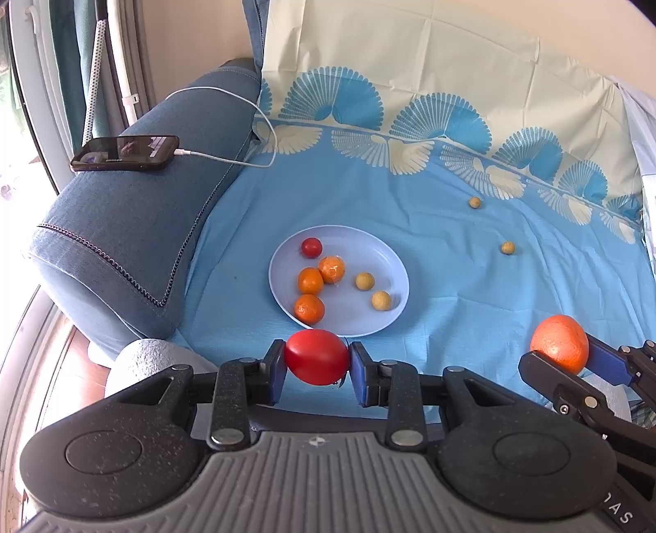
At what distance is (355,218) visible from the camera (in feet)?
1.76

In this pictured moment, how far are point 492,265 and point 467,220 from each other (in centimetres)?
12.0

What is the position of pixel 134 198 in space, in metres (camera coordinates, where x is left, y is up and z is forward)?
(0.224, 0.092, 0.313)

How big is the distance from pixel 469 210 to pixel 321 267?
14.95 inches

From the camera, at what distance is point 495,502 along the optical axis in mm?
34

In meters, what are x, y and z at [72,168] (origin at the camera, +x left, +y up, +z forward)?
(0.347, 0.149, 0.303)

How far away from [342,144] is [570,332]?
0.68 m

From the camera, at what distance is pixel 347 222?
1.727ft

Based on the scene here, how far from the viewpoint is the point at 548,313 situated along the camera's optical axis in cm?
43.0

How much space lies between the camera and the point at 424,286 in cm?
45.1

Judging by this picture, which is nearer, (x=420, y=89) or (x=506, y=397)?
(x=506, y=397)

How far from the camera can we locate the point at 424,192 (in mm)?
609

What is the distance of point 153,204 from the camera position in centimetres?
33.2

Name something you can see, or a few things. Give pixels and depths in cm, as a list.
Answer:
- blue cloth (451, 266): 48.2 cm

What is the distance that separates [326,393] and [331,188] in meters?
0.39

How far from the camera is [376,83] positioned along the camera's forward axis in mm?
640

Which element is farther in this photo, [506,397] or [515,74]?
[515,74]

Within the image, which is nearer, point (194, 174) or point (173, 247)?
point (173, 247)
